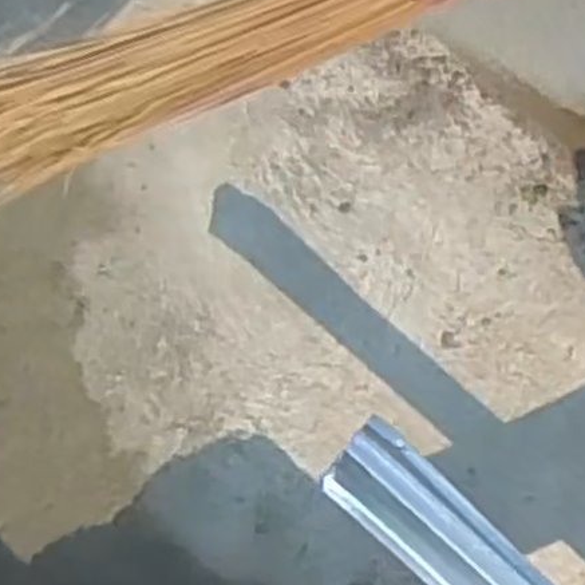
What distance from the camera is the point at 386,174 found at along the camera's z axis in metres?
0.954

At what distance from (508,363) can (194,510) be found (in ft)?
0.985

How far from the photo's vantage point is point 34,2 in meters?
0.999

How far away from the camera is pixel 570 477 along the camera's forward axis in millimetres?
896

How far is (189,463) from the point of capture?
35.37 inches

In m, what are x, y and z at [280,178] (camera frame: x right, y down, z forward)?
(-0.011, -0.108, 0.956)

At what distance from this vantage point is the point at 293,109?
0.974 m

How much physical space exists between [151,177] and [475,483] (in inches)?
15.81

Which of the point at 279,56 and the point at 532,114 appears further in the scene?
the point at 532,114

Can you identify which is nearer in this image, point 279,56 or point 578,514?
point 279,56

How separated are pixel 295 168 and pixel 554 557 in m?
0.411

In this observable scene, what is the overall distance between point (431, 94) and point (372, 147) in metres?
0.083

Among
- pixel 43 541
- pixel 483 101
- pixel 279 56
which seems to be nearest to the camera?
pixel 279 56

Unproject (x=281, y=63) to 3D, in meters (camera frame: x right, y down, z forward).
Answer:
(-0.007, -0.144, 0.626)

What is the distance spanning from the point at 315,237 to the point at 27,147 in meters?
0.321

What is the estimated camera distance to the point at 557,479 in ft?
2.936

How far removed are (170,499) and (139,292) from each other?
0.602 ft

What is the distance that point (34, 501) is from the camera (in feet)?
2.919

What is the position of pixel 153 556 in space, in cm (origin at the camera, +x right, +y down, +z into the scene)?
(-11.5, 21.6, 88.2)

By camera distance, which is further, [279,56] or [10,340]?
[10,340]

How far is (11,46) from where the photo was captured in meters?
0.994

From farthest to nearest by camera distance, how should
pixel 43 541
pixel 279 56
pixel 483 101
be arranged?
1. pixel 483 101
2. pixel 43 541
3. pixel 279 56

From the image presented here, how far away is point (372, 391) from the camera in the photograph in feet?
2.975
